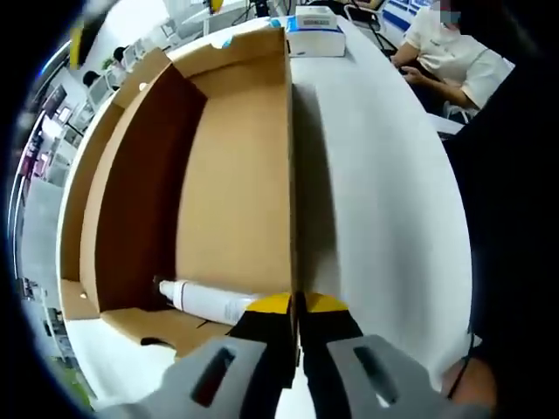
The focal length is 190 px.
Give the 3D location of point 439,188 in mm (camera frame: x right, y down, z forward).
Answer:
(171, -27, 162)

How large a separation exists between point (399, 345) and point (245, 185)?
22.8 cm

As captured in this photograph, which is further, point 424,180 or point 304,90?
point 304,90

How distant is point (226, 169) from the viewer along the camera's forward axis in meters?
0.18

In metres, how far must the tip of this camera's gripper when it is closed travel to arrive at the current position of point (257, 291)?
0.04

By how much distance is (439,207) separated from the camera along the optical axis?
0.16m

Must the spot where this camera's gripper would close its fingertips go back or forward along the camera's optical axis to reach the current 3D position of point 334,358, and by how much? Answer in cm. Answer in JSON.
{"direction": "back", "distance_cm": 7.9}

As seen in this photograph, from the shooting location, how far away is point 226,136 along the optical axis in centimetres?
19.6

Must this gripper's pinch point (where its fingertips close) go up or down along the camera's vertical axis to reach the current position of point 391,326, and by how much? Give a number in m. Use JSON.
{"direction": "down", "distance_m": 0.060}

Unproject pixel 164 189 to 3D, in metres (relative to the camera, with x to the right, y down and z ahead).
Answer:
(-0.144, -0.024, 0.170)

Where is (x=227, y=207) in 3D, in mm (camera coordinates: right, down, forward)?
(-64, -4, 174)

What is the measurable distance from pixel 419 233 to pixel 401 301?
0.229 ft

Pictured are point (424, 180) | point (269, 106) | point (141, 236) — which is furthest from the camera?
point (269, 106)

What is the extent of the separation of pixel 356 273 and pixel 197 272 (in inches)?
5.98

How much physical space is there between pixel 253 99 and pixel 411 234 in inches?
9.64

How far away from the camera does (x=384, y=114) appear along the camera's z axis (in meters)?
0.19

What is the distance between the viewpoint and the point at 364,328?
135 millimetres

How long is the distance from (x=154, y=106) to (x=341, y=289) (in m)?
0.27

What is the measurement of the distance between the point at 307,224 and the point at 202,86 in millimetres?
239

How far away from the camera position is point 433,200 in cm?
15.9

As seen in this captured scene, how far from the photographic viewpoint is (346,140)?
0.18 meters

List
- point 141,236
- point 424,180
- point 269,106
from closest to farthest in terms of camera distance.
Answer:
point 141,236
point 424,180
point 269,106

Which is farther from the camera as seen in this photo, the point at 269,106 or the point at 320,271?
the point at 269,106

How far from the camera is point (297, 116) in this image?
19.9cm

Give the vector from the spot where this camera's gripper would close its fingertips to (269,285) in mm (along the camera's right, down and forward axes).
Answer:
(-17, 15, 26)

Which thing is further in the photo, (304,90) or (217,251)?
(304,90)

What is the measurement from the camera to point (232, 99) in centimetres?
21.3
